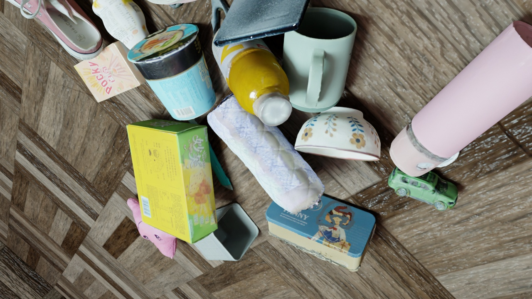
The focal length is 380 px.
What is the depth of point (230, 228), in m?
0.764
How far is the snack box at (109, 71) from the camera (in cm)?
72.5
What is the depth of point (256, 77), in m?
0.437
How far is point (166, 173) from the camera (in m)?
0.684
